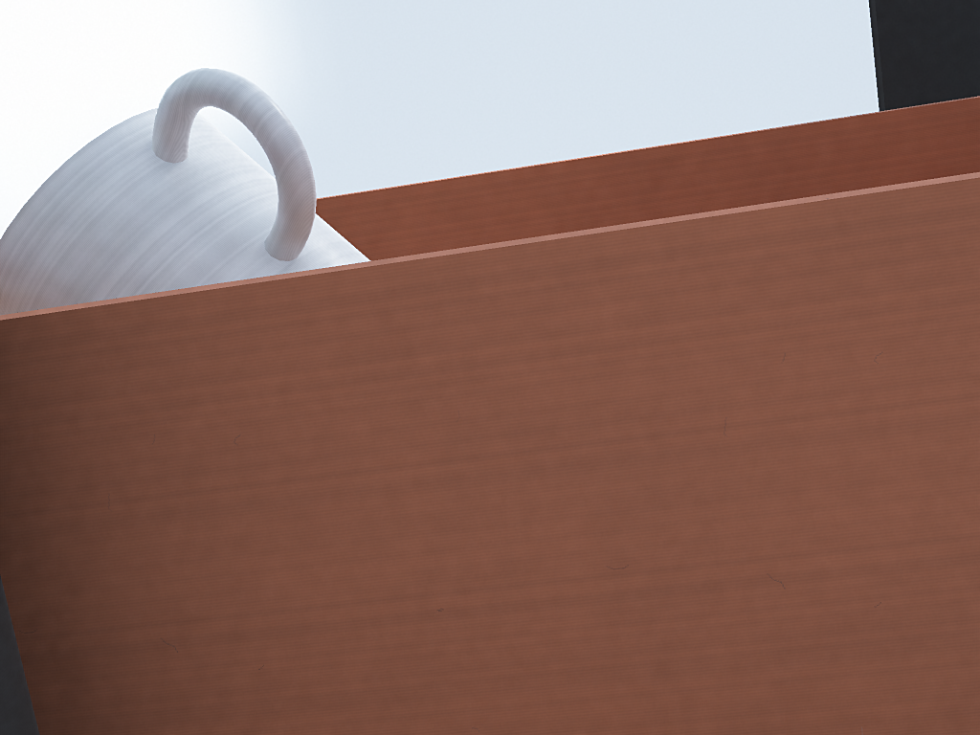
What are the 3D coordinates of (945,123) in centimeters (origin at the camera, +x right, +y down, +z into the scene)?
(17.6, -9.4, 49.4)

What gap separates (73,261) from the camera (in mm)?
336

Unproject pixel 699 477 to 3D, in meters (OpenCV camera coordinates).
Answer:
(0.039, 0.020, 0.235)

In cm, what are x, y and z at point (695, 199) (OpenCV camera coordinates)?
(8.2, -6.7, 51.0)

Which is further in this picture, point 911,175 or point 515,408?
point 911,175

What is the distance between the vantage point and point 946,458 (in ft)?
0.752

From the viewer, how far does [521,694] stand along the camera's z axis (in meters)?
0.248

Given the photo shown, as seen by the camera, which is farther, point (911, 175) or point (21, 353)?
point (911, 175)

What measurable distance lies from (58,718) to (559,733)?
0.102 m

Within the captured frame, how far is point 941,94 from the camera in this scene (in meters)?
0.587

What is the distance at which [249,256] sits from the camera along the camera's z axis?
0.340 m

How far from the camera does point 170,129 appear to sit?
0.341m

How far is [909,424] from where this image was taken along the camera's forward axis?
0.750ft

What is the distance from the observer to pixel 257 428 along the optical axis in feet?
0.795

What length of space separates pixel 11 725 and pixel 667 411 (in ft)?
0.412

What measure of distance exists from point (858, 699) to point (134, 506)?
144 mm

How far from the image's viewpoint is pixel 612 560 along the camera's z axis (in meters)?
0.240

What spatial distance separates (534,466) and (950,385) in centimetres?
7.6

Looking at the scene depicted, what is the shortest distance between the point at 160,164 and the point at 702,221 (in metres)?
0.178

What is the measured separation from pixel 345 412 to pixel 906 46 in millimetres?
434

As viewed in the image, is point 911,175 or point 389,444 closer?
point 389,444
